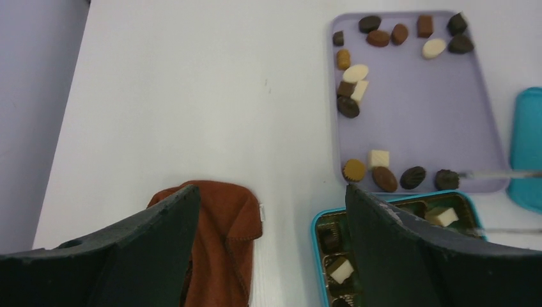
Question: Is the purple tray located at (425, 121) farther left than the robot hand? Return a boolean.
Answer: false

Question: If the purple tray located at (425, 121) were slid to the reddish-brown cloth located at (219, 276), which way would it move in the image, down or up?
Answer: down

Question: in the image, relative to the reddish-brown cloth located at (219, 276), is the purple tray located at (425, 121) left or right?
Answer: right

